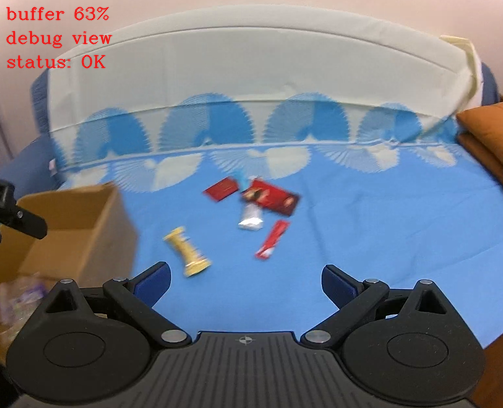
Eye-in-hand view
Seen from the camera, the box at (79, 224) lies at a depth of 42.0 cm.
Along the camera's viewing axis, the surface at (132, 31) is 49.1 cm out.
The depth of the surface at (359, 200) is 49.6 cm.
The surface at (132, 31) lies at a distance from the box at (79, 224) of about 52.9 cm.
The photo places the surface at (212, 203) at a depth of 51.0 cm.
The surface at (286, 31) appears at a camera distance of 54.2 cm.
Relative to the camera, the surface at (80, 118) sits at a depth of 56.1 cm.
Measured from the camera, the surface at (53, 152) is 56.2 cm away.
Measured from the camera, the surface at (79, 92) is 52.8 cm away.
